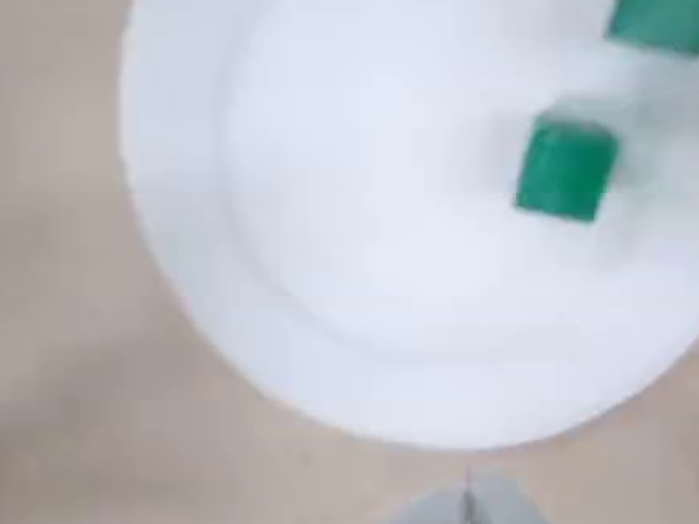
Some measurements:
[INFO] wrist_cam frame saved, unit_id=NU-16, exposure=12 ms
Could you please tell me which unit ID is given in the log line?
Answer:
The unit ID in the log line is NU-16.
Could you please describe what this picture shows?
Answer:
A blurry view from above shows a round white plate on a beige surface, with two green blocks on the plate, one of them cut off by the edge of the photo.
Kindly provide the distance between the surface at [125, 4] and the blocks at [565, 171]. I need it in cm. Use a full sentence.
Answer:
Measured in 3D, the distance from the surface at [125, 4] to the blocks at [565, 171] is 14.7 cm.
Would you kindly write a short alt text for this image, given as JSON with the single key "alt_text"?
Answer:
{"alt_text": "Two green blocks on a round white plate, seen from above on a beige surface"}
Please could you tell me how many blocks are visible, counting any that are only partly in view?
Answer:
Two blocks
